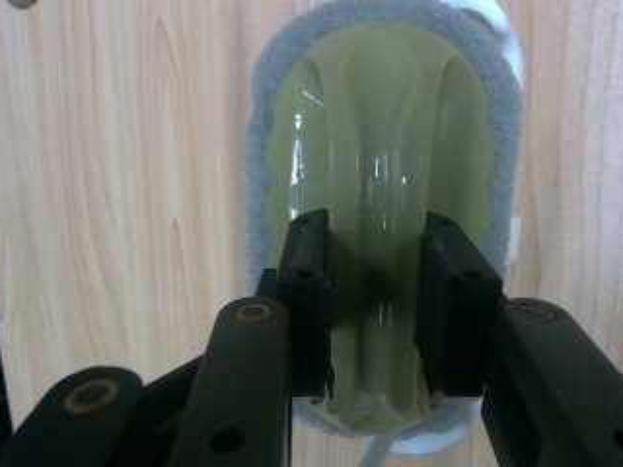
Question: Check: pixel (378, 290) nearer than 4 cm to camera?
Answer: no

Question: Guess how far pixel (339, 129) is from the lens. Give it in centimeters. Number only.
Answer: 9.1

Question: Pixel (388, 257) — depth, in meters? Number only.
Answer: 0.092

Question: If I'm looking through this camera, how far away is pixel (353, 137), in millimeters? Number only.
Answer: 91

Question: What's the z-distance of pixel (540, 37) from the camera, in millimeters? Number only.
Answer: 135

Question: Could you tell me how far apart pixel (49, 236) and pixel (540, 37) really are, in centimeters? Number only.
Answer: 28.7

